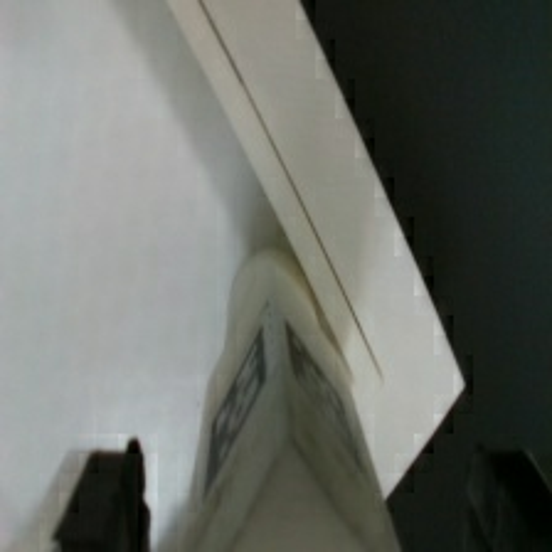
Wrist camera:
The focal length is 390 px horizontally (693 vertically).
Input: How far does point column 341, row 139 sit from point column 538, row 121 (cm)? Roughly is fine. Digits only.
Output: 9
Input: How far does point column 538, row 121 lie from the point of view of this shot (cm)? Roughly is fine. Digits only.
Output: 15
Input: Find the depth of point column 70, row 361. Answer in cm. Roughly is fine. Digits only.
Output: 15
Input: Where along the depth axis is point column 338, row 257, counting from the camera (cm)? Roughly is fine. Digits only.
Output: 12
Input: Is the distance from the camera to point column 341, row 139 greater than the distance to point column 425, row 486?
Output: No.
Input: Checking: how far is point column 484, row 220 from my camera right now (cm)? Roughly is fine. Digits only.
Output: 15
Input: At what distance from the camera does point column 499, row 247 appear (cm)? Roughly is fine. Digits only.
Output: 15
